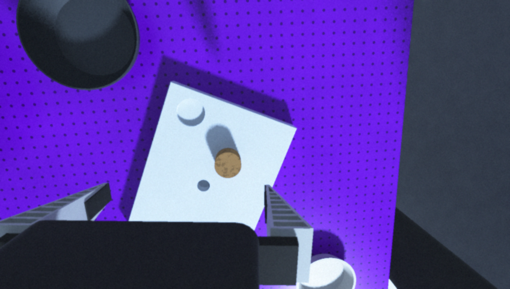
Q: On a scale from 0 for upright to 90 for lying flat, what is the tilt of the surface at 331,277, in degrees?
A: about 90 degrees
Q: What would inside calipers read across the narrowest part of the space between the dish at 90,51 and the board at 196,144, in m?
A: about 0.03 m
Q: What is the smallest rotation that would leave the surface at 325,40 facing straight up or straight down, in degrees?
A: about 0 degrees
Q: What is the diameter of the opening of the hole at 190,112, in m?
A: about 0.02 m
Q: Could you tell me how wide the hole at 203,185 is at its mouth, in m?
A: about 0.01 m
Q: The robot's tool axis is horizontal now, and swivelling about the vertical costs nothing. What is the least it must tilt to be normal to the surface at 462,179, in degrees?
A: about 0 degrees
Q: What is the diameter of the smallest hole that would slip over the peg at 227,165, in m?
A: about 0.02 m
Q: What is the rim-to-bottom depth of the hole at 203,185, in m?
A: about 0.01 m
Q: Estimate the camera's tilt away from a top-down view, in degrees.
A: about 15 degrees
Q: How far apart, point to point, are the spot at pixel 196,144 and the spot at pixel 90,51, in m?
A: about 0.10 m
